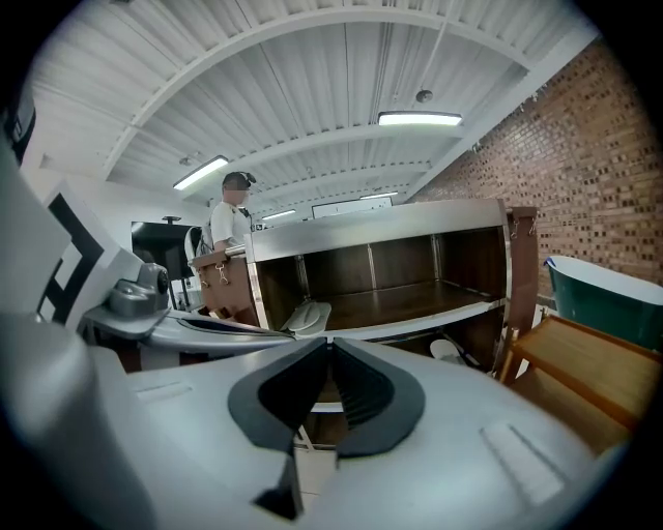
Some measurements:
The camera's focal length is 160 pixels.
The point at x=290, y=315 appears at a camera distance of 57 centimetres.
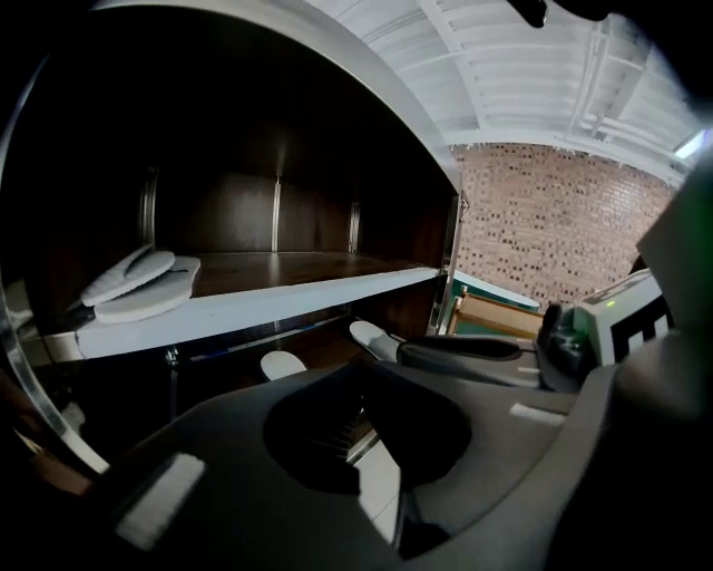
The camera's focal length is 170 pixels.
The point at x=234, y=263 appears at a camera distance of 26 centimetres.
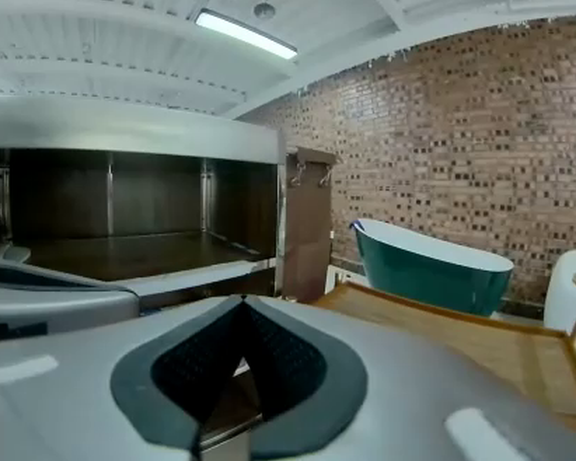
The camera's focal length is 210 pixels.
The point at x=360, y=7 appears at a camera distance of 149 centimetres.
